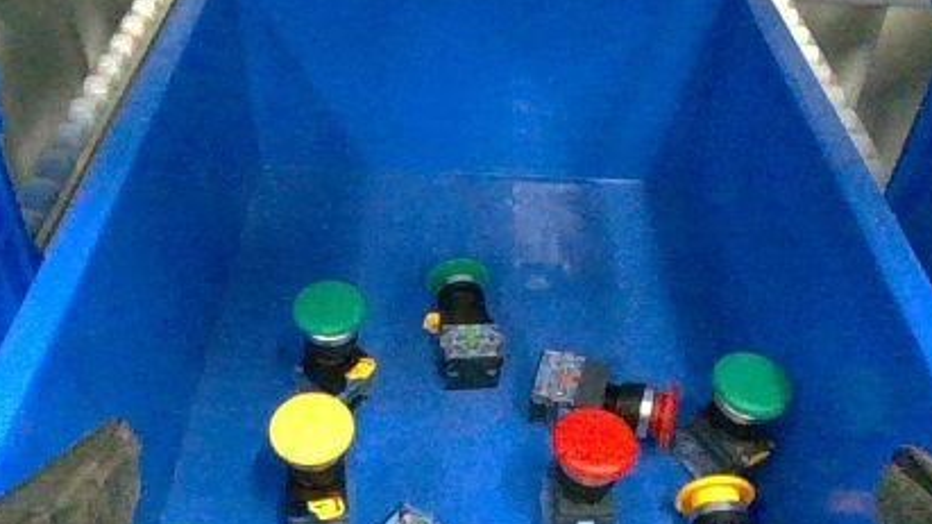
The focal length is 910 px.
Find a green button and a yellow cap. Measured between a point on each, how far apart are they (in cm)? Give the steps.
Green button: at (751, 384), depth ~ 44.4 cm
Yellow cap: at (314, 427), depth ~ 43.3 cm
Offset in the image plane ~ 21.5 cm
Depth offset = 44.4 - 43.3 = 1.1 cm
Total distance = sqrt(offset in the image plane**2 + depth offset**2) = sqrt(21.5**2 + 1.1**2) = 21.5 cm
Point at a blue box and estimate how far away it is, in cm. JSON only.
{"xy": [615, 132], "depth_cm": 66.5}
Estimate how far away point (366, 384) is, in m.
0.52
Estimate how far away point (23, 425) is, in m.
0.30
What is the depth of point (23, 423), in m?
0.30
